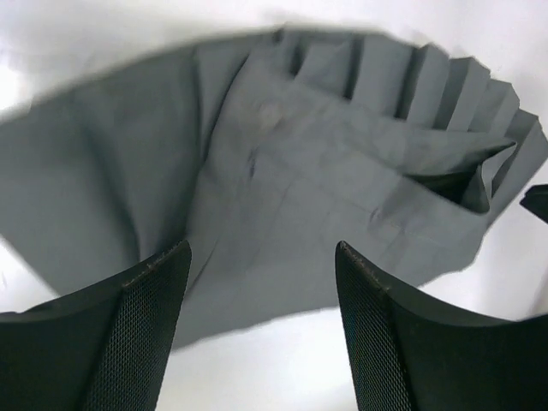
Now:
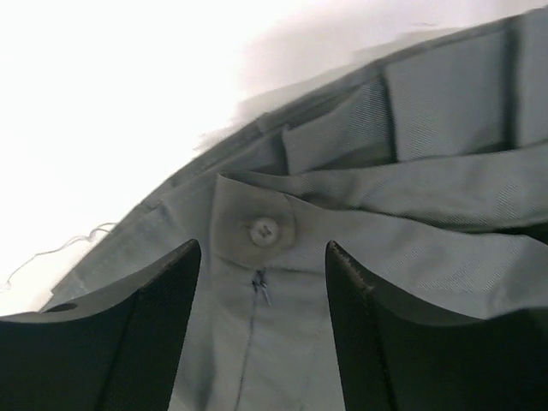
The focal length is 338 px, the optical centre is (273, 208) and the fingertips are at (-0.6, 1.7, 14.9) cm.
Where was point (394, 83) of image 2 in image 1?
[363, 49]
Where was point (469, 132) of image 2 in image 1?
[385, 102]
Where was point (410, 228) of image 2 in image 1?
[351, 150]
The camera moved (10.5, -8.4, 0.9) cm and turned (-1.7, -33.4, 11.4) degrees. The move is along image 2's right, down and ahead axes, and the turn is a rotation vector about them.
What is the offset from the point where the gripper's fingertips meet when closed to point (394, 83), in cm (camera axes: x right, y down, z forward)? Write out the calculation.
Same point in image 1: (363, 49)
Lens distortion: small
Corrected for the turn = (363, 49) rotated by (1.7, 33.4, -11.4) degrees = (595, -77)
Disparity in x = 595 − 394 = 201 px
Pixels from centre = 595 − 273 = 322 px
Depth = (focal length × move right − pixels from centre × move ahead) / disparity = (338 × 10.5 − 322 × 0.9) / 201 = (3549 − 289.8) / 201 = 3259.2 / 201 = 16.2 cm
Right of the camera = (x − centre x) × depth / focal length = (394 − 273) × 16.2 / 338 = 5.8 cm
Down from the camera = (y − centre y) × depth / focal length = (83 − 208) × 16.2 / 338 = -6.0 cm
From the fingertips = (right, down, depth) − fingertips = (5.8, -6.0, 16.2) − (-0.6, 1.7, 14.9) = (6.4, -7.7, 1.3) cm
Between the fingers? no
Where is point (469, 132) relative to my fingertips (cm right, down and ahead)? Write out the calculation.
Same point in image 1: (385, 102)
Lens distortion: small
Corrected for the turn = (385, 102) rotated by (1.7, 33.4, -11.4) degrees = (658, -22)
Disparity in x = 658 − 469 = 189 px
Pixels from centre = 658 − 273 = 385 px
Depth = (focal length × move right − pixels from centre × move ahead) / disparity = (338 × 10.5 − 385 × 0.9) / 189 = (3549 − 346.5) / 189 = 3202.5 / 189 = 16.9 cm
Right of the camera = (x − centre x) × depth / focal length = (469 − 273) × 16.9 / 338 = 9.8 cm
Down from the camera = (y − centre y) × depth / focal length = (132 − 208) × 16.9 / 338 = -3.8 cm
From the fingertips = (right, down, depth) − fingertips = (9.8, -3.8, 16.9) − (-0.6, 1.7, 14.9) = (10.4, -5.5, 2.0) cm
Between the fingers? no
